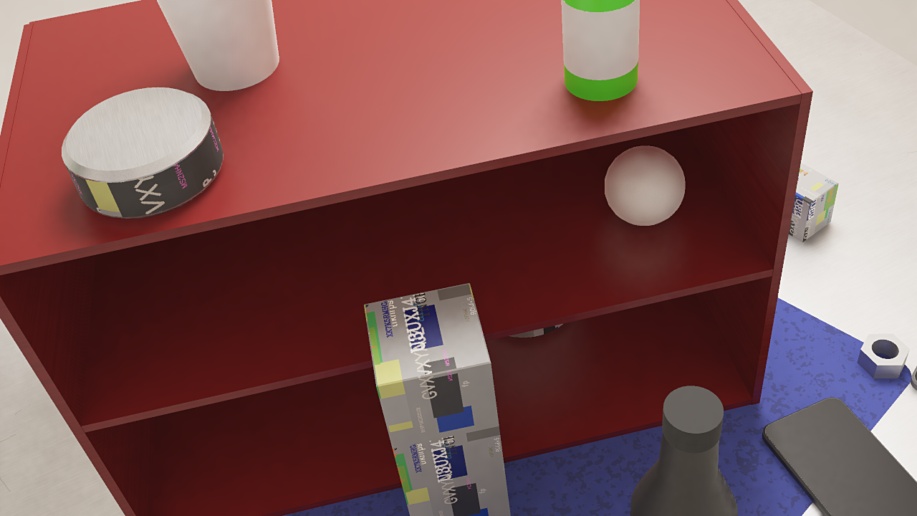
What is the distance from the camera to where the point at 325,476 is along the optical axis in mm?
772

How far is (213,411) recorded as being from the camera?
32.62 inches

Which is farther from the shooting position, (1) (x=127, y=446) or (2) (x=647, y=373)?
(2) (x=647, y=373)

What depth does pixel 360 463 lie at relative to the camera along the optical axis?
0.777 m

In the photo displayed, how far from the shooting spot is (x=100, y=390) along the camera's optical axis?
66.6 cm

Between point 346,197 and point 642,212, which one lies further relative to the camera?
point 642,212

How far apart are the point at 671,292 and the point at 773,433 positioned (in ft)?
0.540

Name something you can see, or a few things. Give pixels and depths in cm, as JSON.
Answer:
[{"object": "can", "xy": [142, 153], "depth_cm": 54.7}, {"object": "box", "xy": [439, 402], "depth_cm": 59.2}]

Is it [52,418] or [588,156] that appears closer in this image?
[588,156]

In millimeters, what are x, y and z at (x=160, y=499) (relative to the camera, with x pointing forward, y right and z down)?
(772, -230, 186)

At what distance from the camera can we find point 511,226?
738 millimetres

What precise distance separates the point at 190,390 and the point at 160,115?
0.190 m

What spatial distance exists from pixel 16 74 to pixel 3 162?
10.2 centimetres

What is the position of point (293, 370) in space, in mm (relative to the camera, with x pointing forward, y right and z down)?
(661, -109, 74)

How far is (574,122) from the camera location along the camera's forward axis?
0.583m

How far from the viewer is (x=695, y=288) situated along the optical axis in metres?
0.678

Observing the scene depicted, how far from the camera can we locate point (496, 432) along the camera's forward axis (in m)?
0.622

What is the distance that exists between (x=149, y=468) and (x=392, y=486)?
0.633ft
